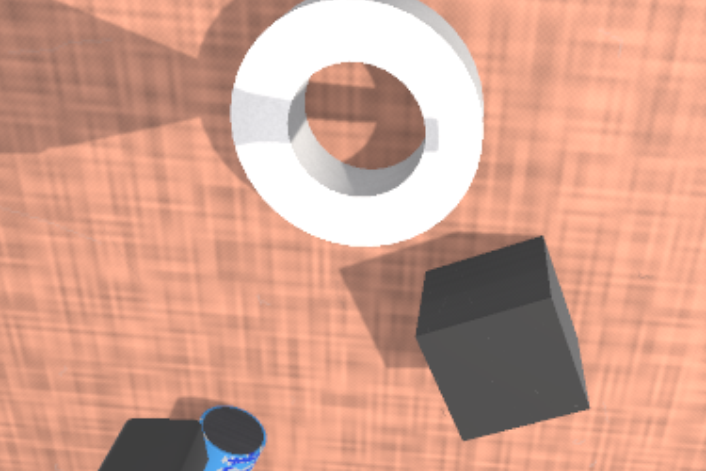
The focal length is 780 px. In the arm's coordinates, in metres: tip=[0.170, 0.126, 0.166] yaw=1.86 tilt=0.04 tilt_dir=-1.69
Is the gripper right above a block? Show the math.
Block: pixel (501, 340)
Going straight down, the gripper lands at: (515, 137)
Offset right in the picture ≈ -0.002 m
Offset up in the picture ≈ -0.039 m
Picture right, in the arm's axes = (cos(yaw), sin(yaw)) = (cos(1.86), sin(1.86)) = (-0.285, 0.958)
Picture up, in the arm's axes = (-sin(yaw), cos(yaw)) = (-0.958, -0.285)
Move = offset right × picture right + offset up × picture up = -0.002 × (-0.285, 0.958) + (-0.039) × (-0.958, -0.285) = (0.038, 0.009) m
New position = tip + move = (0.170, 0.126) + (0.038, 0.009) = (0.208, 0.135) m
Distance to move = √(0.038² + 0.009²) = 0.039 m
Lined up (within 0.02 m)? 0.039 ≥ 0.02, so no
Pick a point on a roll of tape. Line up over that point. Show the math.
Roll of tape: pixel (326, 179)
Going straight down, the gripper lands at: (515, 137)
Offset right in the picture ≈ -0.046 m
Offset up in the picture ≈ -0.006 m
Picture right, in the arm's axes = (cos(yaw), sin(yaw)) = (cos(1.86), sin(1.86)) = (-0.285, 0.958)
Picture up, in the arm's axes = (-sin(yaw), cos(yaw)) = (-0.958, -0.285)
Move = offset right × picture right + offset up × picture up = -0.046 × (-0.285, 0.958) + (-0.006) × (-0.958, -0.285) = (0.019, -0.042) m
New position = tip + move = (0.170, 0.126) + (0.019, -0.042) = (0.189, 0.084) m
Distance to move = √(0.019² + (-0.042)²) = 0.046 m
Lined up to begin with (within 0.02 m)? 0.046 ≥ 0.02, so no
